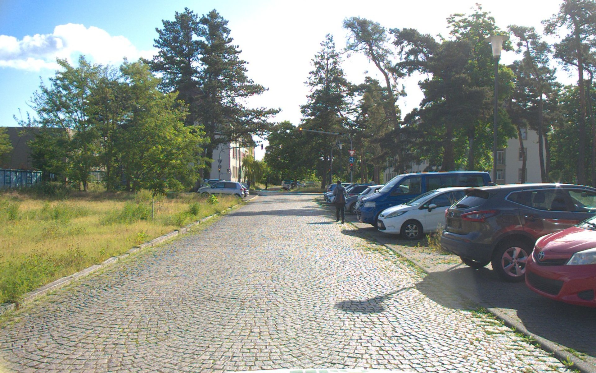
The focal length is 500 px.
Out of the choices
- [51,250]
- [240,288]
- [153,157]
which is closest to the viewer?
[240,288]

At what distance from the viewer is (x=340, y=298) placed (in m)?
6.44

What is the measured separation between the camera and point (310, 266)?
30.1ft

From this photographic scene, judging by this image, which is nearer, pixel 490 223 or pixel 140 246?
pixel 490 223

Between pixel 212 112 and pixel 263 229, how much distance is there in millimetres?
42759

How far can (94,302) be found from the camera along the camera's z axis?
644 centimetres

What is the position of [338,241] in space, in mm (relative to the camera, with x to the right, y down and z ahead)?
(968, 1517, 13647)

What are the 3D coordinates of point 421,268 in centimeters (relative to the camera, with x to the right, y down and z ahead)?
(229, 157, 970)

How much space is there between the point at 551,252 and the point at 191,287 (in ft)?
16.3

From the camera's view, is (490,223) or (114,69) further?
(114,69)

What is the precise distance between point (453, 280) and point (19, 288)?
652 cm

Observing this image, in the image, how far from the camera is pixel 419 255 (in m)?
11.4

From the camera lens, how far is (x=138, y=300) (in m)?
6.55

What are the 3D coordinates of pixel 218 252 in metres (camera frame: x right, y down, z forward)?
(-1.85, 1.44, 10.96)

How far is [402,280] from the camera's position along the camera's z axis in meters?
8.37

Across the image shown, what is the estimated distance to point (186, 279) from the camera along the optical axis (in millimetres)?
7909

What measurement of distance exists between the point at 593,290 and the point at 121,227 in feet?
40.8

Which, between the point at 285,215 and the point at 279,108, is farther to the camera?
the point at 279,108

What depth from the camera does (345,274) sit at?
8.47 meters

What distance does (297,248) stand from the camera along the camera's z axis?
11.8 m

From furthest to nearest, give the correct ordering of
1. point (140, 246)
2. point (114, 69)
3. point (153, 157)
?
point (114, 69)
point (153, 157)
point (140, 246)

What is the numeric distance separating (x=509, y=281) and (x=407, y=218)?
6.39 meters

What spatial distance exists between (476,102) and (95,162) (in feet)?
98.1
